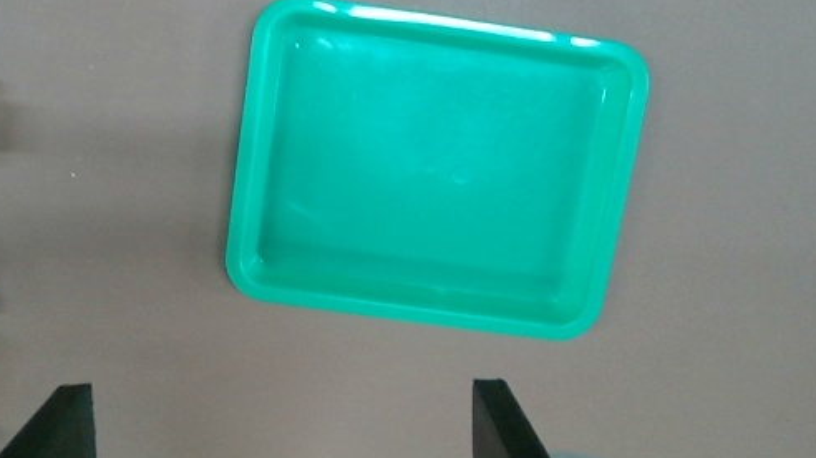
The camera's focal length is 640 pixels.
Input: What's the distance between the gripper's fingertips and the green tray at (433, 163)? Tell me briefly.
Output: The gap is 42.2 centimeters.
